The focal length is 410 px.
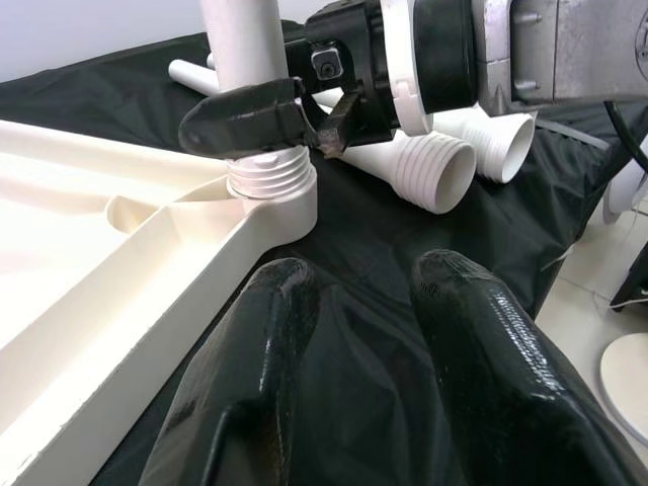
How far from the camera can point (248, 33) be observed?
17.9 cm

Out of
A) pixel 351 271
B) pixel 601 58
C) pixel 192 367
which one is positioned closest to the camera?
pixel 192 367

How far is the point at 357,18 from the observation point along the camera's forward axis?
156 millimetres

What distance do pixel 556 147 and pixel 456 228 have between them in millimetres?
154

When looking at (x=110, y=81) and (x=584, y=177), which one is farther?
(x=110, y=81)

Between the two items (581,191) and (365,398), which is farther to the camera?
(581,191)

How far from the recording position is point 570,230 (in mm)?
272

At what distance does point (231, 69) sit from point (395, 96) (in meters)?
0.081

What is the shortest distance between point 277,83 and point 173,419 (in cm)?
14.2

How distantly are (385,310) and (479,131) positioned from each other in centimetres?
14.8

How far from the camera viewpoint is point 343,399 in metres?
0.187

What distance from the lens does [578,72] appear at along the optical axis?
13.6 cm

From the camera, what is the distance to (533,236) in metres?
0.268

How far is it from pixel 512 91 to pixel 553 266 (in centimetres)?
13.1

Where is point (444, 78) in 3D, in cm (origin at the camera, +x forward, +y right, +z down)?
(15.5, 4.5, -6.6)

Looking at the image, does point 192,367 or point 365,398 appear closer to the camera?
point 192,367

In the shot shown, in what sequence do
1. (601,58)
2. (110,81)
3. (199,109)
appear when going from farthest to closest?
(110,81) > (199,109) > (601,58)

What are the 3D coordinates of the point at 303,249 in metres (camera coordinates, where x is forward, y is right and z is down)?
(0.254, -0.016, 0.001)

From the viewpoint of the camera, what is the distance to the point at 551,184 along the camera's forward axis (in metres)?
0.307

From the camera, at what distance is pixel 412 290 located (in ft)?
0.320

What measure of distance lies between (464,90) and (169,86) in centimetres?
39.2

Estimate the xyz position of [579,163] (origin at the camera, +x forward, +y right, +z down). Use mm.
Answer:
(330, 207, -70)

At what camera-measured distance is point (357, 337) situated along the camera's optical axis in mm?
208
